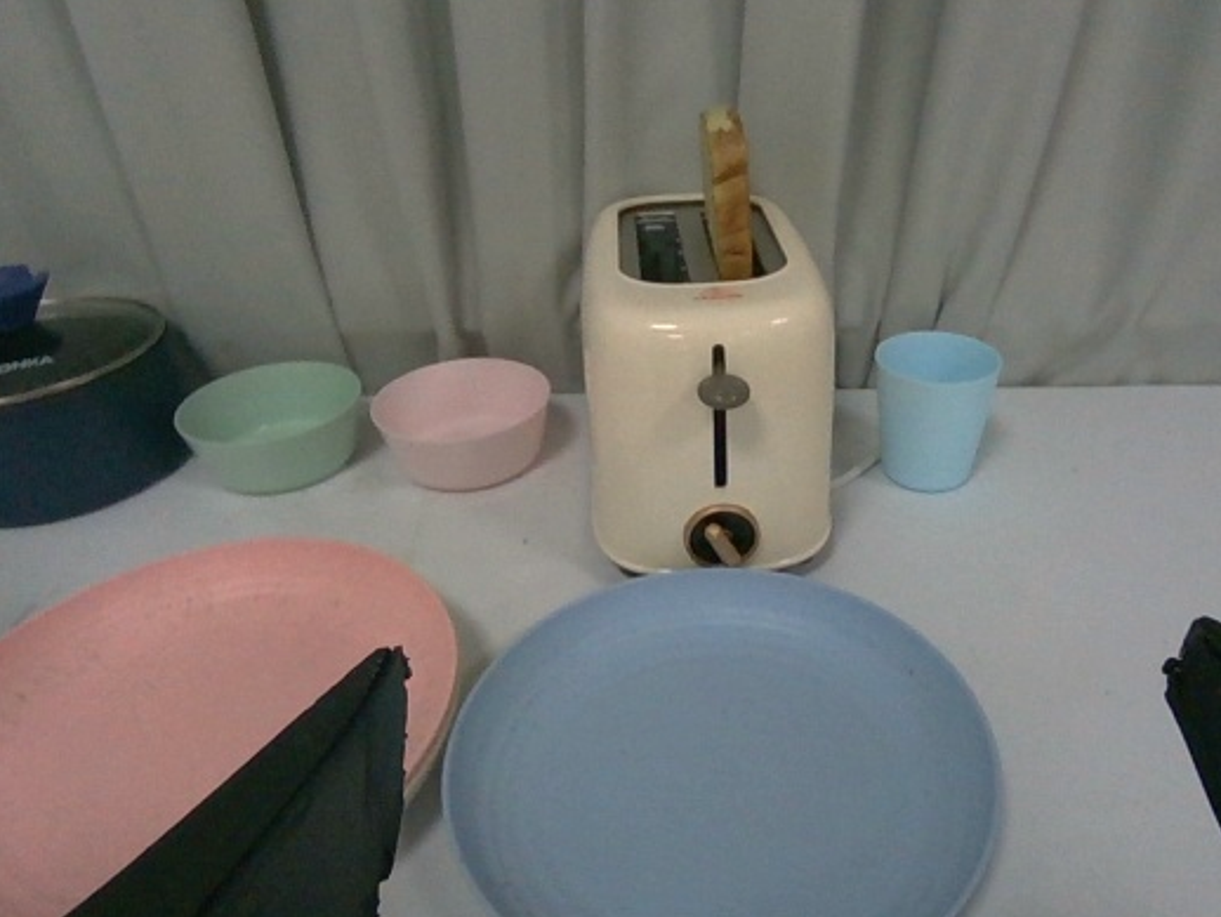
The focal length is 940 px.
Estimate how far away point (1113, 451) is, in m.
0.628
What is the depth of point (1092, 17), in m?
0.554
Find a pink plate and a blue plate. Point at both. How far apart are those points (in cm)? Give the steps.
Pink plate: at (159, 717), depth ~ 43.3 cm
Blue plate: at (724, 772), depth ~ 39.9 cm
Offset in the image plane ~ 26.2 cm
Depth offset = 43.3 - 39.9 = 3.4 cm
Straight-line distance = sqrt(offset in the image plane**2 + depth offset**2) = sqrt(26.2**2 + 3.4**2) = 26.4 cm
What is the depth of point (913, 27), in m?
0.566
